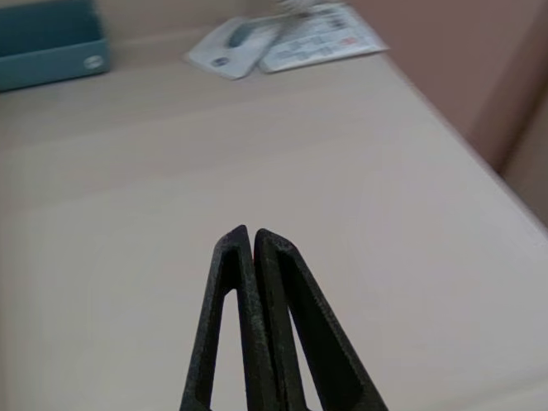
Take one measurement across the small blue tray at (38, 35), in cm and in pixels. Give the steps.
True span ≈ 7.5 cm
Edges: (33, 3), (47, 84)
Span in the image = √((47 − 33)² + (84 − 3)²) = 82 px
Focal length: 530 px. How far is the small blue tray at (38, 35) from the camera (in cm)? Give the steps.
Depth = focal length × true span ÷ span in the image = 530 × 7.5 ÷ 82 = 48.5 cm
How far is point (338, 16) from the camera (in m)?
0.541
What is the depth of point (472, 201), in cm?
39.4
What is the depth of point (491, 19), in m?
0.673
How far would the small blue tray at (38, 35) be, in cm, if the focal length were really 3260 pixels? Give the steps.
Depth = focal length × true span ÷ span in the image = 3260 × 7.5 ÷ 82 = 298.2 cm
